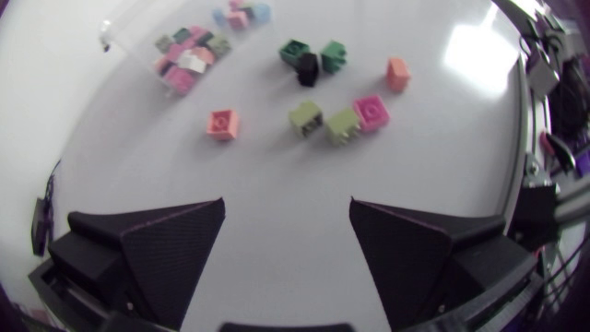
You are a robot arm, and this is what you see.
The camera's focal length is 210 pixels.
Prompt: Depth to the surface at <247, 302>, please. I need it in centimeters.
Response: 17.7

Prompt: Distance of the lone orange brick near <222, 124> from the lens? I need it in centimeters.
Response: 24.3

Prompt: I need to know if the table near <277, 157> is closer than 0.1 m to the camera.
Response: No

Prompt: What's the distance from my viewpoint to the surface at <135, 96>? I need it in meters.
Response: 0.356

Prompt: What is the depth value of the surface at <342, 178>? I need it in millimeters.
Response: 210

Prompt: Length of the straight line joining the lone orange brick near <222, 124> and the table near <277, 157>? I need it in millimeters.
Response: 78

